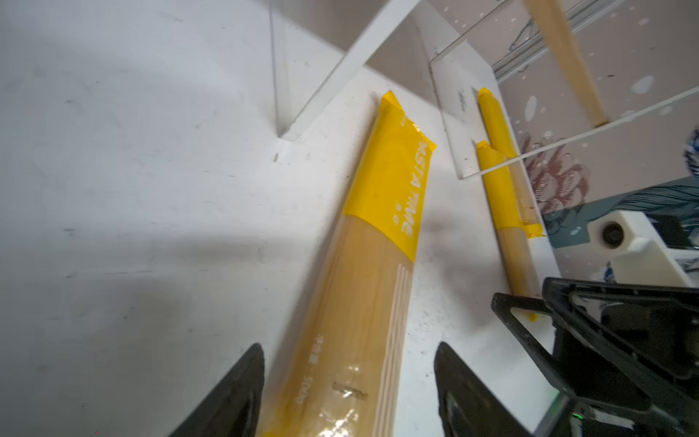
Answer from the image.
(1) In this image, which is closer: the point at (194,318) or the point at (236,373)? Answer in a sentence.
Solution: That would be the point at (236,373).
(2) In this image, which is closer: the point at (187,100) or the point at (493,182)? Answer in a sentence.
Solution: That would be the point at (187,100).
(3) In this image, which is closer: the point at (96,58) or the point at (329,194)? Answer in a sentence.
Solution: That would be the point at (96,58).
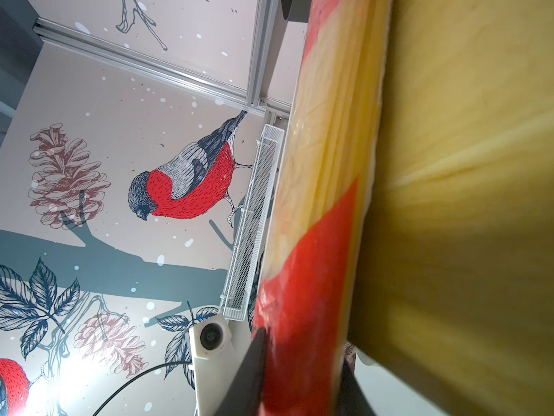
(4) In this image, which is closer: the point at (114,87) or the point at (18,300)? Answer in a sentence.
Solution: That would be the point at (18,300).
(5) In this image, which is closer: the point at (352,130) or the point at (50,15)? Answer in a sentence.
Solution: That would be the point at (352,130).
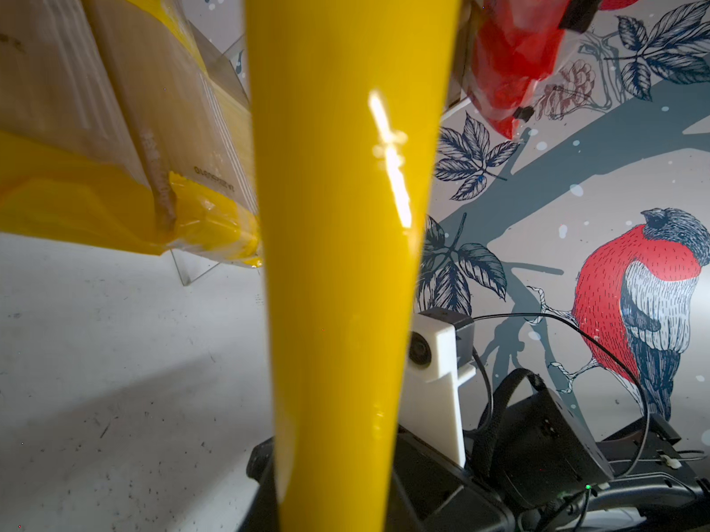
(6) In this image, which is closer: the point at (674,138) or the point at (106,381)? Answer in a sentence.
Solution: That would be the point at (106,381).
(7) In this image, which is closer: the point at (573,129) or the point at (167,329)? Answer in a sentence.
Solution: That would be the point at (167,329).
